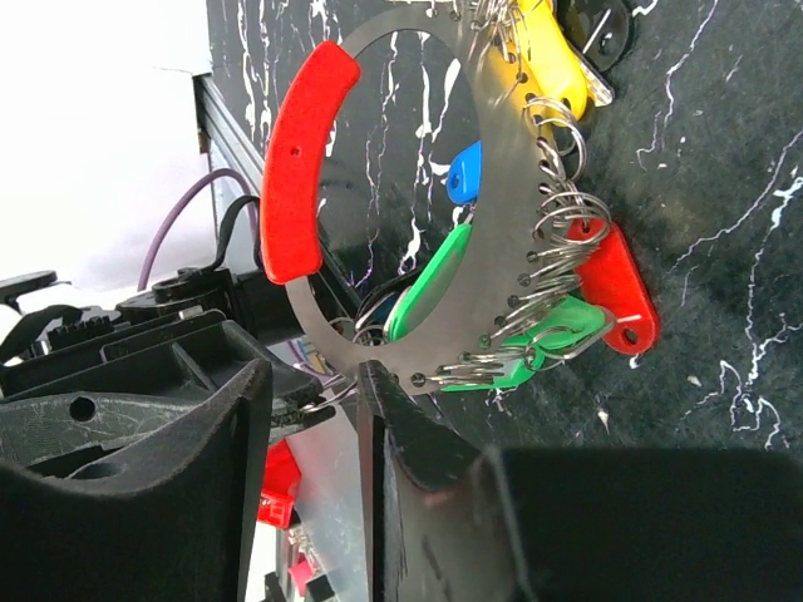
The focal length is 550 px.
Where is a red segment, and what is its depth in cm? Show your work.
Pixel: (614, 287)
Endpoints: (597, 251), (640, 353)
Size in the image = √((640 − 597)² + (353 − 251)²) = 111 px
True size ≈ 3.6 cm
Distance = focal length × true size ÷ size in the image = 550 × 3.6 ÷ 111 = 17.8 cm
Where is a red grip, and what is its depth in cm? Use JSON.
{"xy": [329, 72], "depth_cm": 17.5}
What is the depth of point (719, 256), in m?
0.149
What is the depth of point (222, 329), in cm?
22.1
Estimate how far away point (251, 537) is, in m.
0.126
